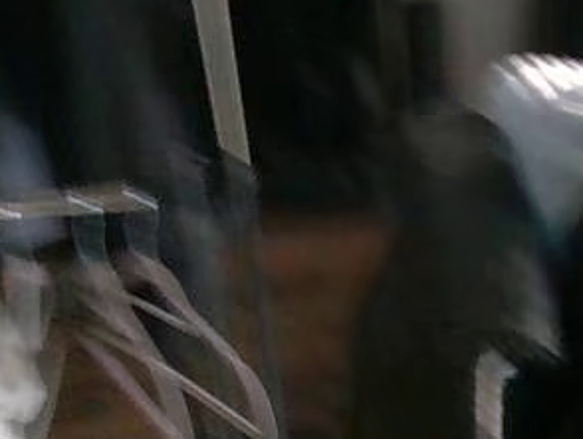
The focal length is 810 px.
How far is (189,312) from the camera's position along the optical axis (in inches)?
31.21

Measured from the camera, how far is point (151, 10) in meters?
0.90

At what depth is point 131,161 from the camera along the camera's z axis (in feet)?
2.81

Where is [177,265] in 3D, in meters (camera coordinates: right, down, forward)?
(-0.110, 0.045, 0.824)

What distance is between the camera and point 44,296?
883 millimetres

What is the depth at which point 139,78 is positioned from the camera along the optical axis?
0.86 meters

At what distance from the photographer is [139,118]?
0.86 meters

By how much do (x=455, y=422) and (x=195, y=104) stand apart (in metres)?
0.89

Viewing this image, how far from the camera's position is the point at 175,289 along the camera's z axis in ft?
2.67

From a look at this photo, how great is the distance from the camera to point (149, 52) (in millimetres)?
880

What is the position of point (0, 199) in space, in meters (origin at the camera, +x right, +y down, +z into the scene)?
(-0.278, -0.020, 0.832)

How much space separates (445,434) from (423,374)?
0.01 m

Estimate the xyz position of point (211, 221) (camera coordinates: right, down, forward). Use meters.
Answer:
(-0.079, 0.002, 0.844)

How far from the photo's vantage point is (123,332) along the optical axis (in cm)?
79.2
